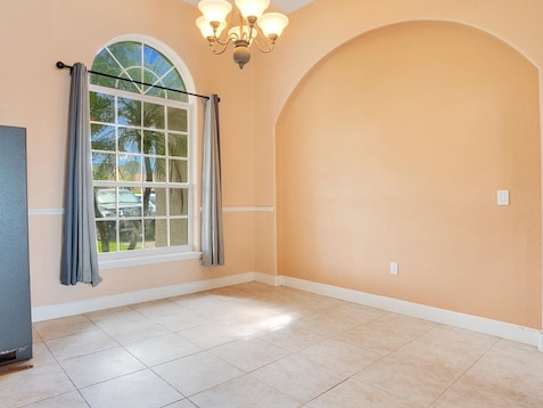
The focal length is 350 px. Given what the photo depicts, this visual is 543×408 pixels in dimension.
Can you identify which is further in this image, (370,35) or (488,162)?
(370,35)

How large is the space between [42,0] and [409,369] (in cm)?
425

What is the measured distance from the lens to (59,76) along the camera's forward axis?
3.15m

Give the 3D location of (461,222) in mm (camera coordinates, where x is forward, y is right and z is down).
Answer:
(3213, 1623, 168)

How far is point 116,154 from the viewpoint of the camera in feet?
11.8

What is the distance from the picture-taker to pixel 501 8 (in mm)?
2907

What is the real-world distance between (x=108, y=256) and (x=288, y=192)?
2305 mm

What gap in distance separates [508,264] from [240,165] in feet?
9.96

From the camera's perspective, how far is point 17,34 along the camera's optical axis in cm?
293

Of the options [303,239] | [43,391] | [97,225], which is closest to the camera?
[43,391]

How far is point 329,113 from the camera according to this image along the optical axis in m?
4.15

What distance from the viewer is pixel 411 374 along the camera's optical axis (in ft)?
7.54

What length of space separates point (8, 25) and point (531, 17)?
4143 mm

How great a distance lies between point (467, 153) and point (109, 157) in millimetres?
3351

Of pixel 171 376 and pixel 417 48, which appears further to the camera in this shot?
pixel 417 48

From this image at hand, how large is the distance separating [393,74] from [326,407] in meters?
3.05

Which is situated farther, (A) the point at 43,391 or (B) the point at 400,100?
(B) the point at 400,100

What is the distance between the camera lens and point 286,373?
7.35 feet

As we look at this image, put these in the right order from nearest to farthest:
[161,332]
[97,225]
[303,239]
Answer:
[161,332] → [97,225] → [303,239]

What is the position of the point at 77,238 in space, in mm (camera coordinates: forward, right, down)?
(3021, -1760, 315)

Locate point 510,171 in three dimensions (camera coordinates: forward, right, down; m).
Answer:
(2.97, 1.85, -0.25)

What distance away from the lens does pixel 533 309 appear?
2.86 metres

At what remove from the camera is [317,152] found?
4.28m
